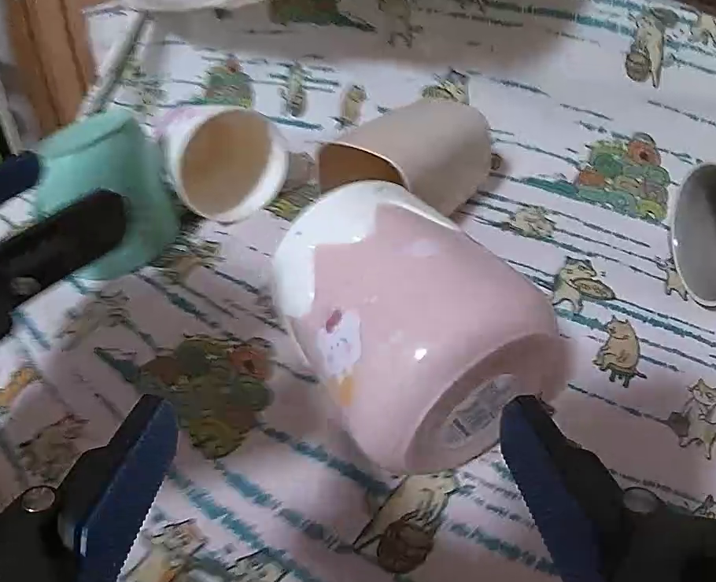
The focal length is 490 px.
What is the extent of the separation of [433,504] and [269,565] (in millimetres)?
66

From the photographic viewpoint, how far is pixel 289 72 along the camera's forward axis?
1.392ft

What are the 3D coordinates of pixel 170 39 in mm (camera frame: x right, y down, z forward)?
(-213, -286, 468)

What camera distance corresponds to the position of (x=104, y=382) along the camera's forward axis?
0.733 feet

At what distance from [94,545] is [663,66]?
0.36m

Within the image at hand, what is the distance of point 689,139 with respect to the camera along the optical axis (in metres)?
0.27

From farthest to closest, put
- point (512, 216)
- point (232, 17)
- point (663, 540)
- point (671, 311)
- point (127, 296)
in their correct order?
point (232, 17) → point (512, 216) → point (127, 296) → point (671, 311) → point (663, 540)

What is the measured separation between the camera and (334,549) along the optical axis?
16.1 centimetres

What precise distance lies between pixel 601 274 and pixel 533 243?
48 millimetres

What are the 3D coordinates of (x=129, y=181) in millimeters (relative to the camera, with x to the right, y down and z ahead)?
(-140, -67, 268)

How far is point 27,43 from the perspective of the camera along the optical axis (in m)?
1.02

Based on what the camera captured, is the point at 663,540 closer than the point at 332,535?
Yes

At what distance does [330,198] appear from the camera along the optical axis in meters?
0.18

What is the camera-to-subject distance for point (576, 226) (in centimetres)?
29.8

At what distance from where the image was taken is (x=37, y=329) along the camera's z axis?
0.25 metres

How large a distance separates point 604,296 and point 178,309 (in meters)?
0.24

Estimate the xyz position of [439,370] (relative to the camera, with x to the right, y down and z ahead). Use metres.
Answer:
(0.023, 0.023, 0.135)

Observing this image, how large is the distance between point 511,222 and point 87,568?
300mm

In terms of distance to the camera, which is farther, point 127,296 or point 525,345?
point 127,296

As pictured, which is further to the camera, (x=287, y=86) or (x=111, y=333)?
(x=287, y=86)

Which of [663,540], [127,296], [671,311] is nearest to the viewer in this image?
[663,540]

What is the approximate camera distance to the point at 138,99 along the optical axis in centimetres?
50.3

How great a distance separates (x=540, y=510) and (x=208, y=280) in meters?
0.24
